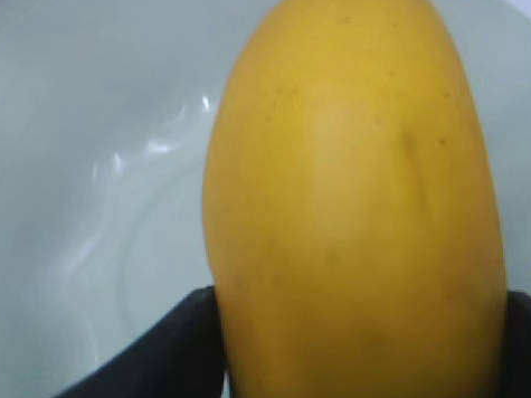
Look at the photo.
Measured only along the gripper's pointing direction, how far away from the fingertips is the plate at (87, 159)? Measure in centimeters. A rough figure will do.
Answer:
The plate at (87, 159) is 11 cm ahead.
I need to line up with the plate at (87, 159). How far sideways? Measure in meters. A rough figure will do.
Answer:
About 0.11 m left, I think.
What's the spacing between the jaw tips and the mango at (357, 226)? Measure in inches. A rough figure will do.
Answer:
2 in from the fingertips.
